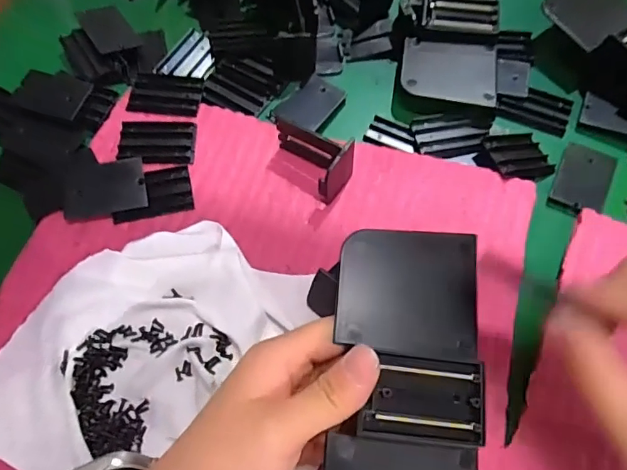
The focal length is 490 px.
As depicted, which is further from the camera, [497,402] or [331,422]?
[497,402]

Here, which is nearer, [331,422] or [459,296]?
[331,422]

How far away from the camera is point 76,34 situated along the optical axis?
386 millimetres

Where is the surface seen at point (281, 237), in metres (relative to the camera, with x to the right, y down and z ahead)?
(-0.022, 0.002, 0.326)

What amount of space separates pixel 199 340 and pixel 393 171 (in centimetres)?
17.6

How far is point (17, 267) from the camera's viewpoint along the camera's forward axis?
0.303m

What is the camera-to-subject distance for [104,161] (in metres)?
0.340

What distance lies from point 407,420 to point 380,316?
0.049m

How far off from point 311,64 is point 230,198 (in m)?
0.131

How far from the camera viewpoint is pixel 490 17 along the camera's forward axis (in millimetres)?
391

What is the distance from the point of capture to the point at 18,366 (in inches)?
10.84

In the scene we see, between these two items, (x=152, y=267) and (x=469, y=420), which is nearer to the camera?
(x=469, y=420)

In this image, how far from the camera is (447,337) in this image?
239 mm

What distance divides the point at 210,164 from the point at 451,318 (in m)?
0.199

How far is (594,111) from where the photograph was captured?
38.5cm

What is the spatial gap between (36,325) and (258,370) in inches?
6.19

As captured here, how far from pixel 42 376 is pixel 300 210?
0.611 feet

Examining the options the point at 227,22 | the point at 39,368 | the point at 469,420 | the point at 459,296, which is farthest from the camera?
the point at 227,22

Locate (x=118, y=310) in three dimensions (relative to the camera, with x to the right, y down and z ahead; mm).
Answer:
(-119, 46, 292)

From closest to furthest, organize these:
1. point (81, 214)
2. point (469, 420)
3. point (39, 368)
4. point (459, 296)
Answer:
point (469, 420) < point (459, 296) < point (39, 368) < point (81, 214)

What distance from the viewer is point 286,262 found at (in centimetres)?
31.8

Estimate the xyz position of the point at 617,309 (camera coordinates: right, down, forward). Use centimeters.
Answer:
(11.4, 2.8, 18.8)

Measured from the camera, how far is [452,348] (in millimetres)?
236
